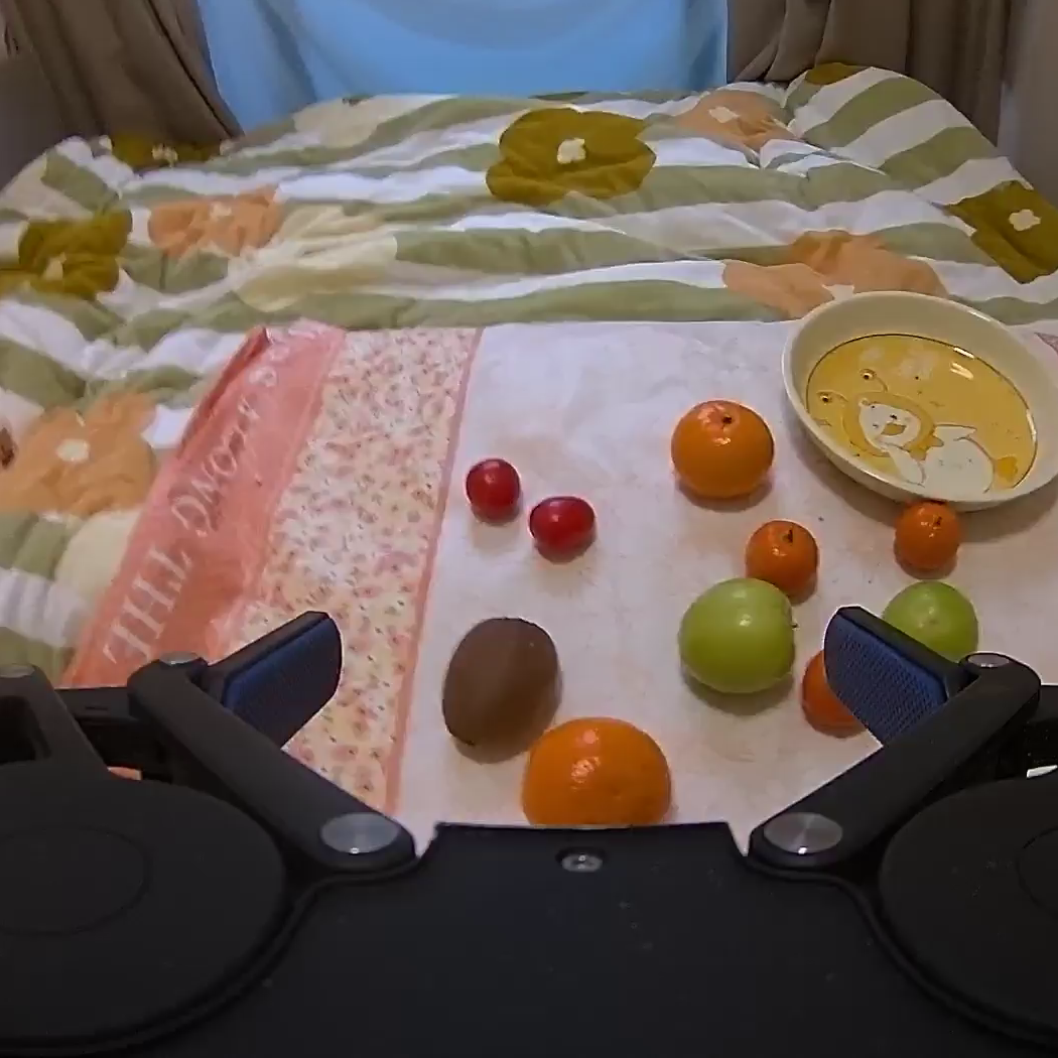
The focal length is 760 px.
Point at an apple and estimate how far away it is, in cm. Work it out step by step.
Pixel: (737, 632)
Endpoints: (737, 578), (737, 693)
Size in pixels = 693 - 578 = 115 px
True size ≈ 5.2 cm
Distance from the camera = focal length * true size / size in pixels = 760 * 5.2 / 115 = 34.4 cm
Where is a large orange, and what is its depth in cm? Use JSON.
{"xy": [591, 769], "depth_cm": 26.9}
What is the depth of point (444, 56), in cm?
144.7
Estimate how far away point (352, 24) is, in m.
1.387
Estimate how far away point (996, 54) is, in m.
1.246
